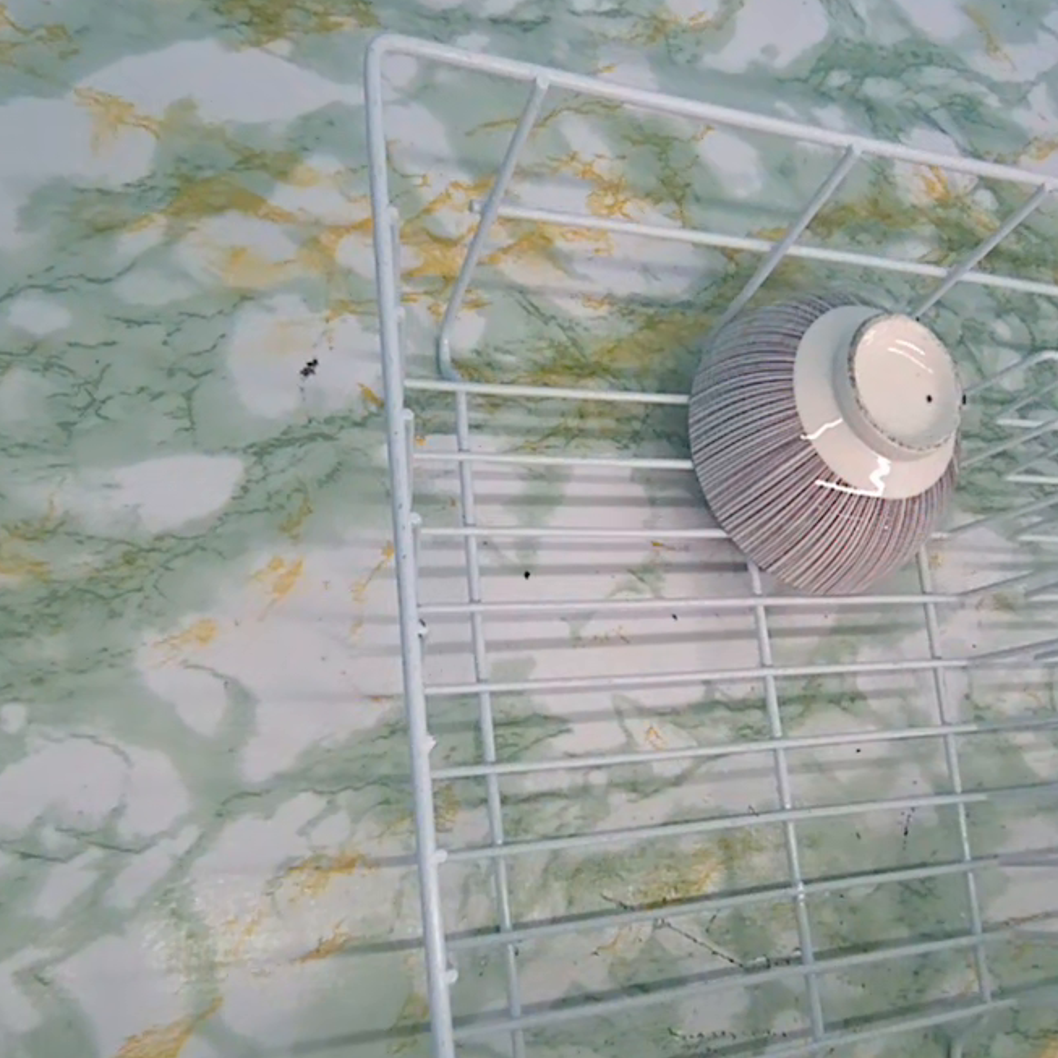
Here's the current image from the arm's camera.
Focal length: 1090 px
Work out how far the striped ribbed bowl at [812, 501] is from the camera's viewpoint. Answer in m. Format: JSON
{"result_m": 0.39}
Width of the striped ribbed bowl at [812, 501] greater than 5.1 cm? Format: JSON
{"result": true}
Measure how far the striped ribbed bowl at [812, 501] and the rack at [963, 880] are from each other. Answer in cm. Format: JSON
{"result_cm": 17}
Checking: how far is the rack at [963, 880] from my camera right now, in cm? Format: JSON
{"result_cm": 46}
